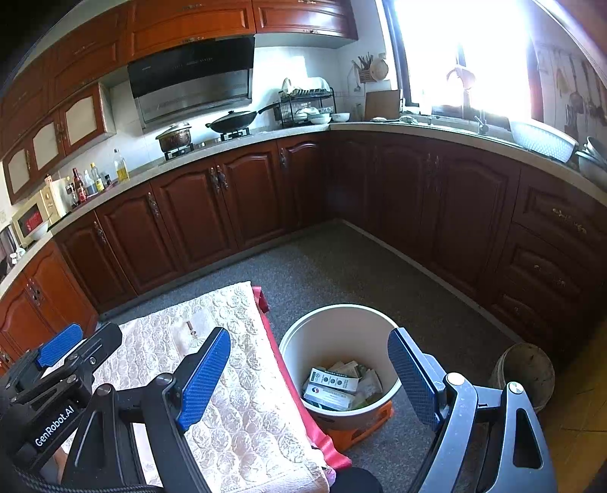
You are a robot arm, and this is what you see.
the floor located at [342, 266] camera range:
144 centimetres
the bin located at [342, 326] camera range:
57 centimetres
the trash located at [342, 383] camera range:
53 centimetres
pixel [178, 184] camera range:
115 centimetres
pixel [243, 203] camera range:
142 centimetres
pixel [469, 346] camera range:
83 centimetres
